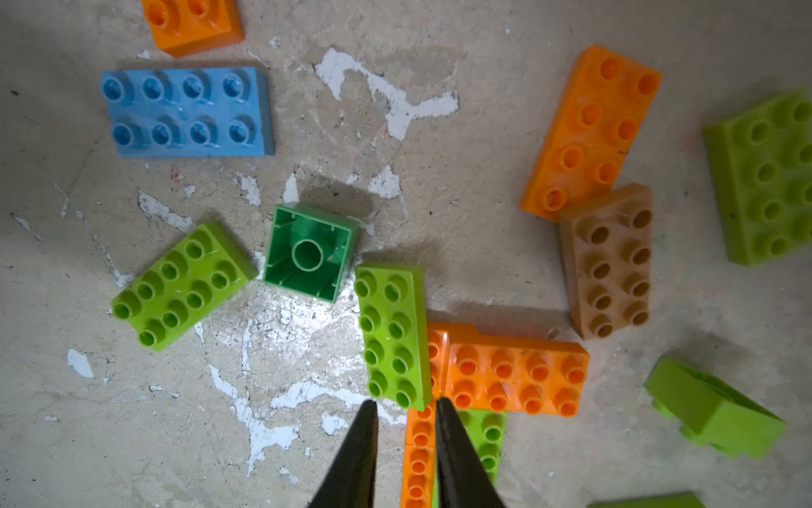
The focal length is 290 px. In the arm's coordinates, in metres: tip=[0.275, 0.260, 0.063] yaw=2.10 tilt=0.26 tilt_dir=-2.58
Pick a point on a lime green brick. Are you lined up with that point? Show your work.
Lime green brick: pixel (196, 277)
Spot straight below the gripper: (406, 360)
Offset right in the image ≈ -0.099 m
Offset up in the image ≈ 0.031 m
Image right, in the arm's axes = (cos(yaw), sin(yaw)) = (cos(2.10), sin(2.10)) = (-0.505, 0.863)
Image up, in the arm's axes = (-sin(yaw), cos(yaw)) = (-0.863, -0.505)
Move = offset right × image right + offset up × image up = -0.099 × (-0.505, 0.863) + 0.031 × (-0.863, -0.505) = (0.023, -0.101) m
Target = tip + move = (0.275, 0.260) + (0.023, -0.101) = (0.298, 0.159) m
Distance to move = √(0.023² + (-0.101)²) = 0.104 m
Lined up (within 0.02 m)? 0.104 ≥ 0.02, so no
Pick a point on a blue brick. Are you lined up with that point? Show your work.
Blue brick: pixel (179, 111)
Spot straight below the gripper: (406, 360)
Offset right in the image ≈ -0.094 m
Offset up in the image ≈ 0.098 m
Image right, in the arm's axes = (cos(yaw), sin(yaw)) = (cos(2.10), sin(2.10)) = (-0.505, 0.863)
Image up, in the arm's axes = (-sin(yaw), cos(yaw)) = (-0.863, -0.505)
Move = offset right × image right + offset up × image up = -0.094 × (-0.505, 0.863) + 0.098 × (-0.863, -0.505) = (-0.037, -0.131) m
Target = tip + move = (0.275, 0.260) + (-0.037, -0.131) = (0.238, 0.129) m
Distance to move = √((-0.037)² + (-0.131)²) = 0.136 m
Lined up (within 0.02 m)? 0.136 ≥ 0.02, so no
